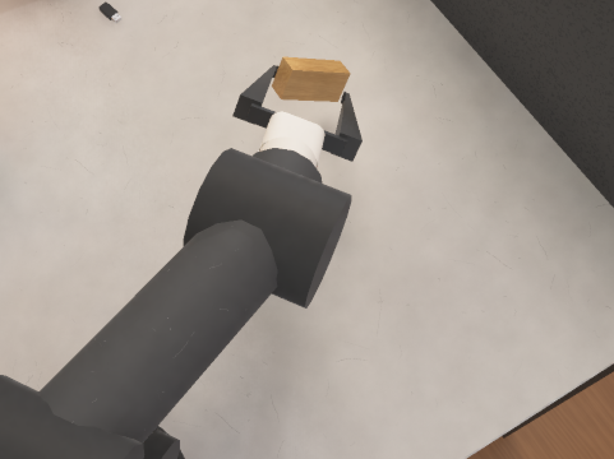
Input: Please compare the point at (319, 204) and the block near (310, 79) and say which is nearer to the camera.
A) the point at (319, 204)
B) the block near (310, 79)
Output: A
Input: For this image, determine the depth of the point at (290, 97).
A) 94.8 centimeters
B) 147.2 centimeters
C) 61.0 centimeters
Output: A
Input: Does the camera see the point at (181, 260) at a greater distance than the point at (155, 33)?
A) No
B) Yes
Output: A
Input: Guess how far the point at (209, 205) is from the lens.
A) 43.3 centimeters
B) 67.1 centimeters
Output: B
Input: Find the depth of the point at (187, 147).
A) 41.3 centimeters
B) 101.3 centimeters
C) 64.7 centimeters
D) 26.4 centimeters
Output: B
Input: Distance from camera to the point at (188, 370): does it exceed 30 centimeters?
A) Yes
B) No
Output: A
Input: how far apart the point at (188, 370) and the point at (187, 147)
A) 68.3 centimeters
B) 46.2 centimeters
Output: B
